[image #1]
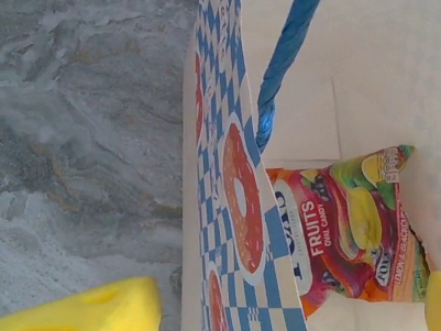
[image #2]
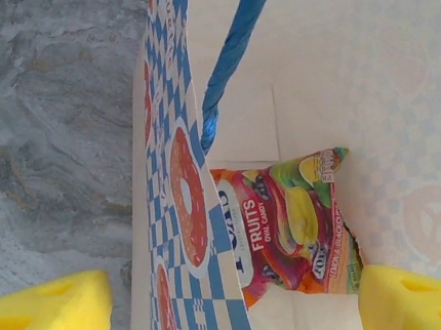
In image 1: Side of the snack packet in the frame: right.
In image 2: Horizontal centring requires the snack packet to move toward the left.
